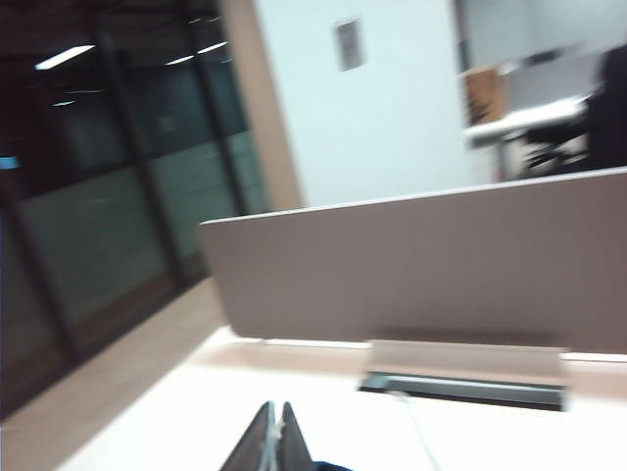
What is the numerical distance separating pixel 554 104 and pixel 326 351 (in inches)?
133.34

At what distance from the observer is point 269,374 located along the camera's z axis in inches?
40.35

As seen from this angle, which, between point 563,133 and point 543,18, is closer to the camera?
point 563,133

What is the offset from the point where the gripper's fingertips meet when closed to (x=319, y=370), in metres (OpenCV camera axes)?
(0.011, 0.266, 0.899)

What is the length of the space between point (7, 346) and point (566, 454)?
10.016 ft

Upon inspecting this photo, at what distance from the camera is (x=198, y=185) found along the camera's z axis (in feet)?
13.415

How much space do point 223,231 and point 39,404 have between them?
7.896 ft

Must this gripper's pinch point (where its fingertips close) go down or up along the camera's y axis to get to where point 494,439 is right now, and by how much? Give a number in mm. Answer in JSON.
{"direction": "down", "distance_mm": 284}

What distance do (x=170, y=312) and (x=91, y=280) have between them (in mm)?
654

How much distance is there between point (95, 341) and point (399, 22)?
2853mm

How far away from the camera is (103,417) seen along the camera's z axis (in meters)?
2.393

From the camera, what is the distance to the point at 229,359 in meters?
1.130

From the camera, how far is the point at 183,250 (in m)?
3.902

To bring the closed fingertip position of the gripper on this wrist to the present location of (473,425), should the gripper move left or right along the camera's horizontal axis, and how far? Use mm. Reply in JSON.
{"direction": "right", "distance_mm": 263}

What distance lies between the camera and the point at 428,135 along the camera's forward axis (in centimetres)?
247.3

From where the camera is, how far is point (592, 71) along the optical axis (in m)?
3.840

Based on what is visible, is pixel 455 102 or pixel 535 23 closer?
pixel 455 102

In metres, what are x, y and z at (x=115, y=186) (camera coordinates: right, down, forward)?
(-1.544, -0.357, 3.387)

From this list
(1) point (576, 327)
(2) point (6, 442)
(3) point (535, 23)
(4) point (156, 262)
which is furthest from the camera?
(3) point (535, 23)

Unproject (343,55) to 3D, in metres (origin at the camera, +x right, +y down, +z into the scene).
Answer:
(0.125, -0.918, 2.299)

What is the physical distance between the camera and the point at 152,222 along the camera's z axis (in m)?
3.645

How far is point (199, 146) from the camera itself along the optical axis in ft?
13.548

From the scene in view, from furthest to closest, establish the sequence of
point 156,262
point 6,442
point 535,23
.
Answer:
point 535,23 > point 156,262 > point 6,442

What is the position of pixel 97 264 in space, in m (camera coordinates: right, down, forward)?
(-1.593, 0.218, 3.218)

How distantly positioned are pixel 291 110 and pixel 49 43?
6.387ft

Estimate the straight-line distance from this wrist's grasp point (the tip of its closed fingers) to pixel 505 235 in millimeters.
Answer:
740
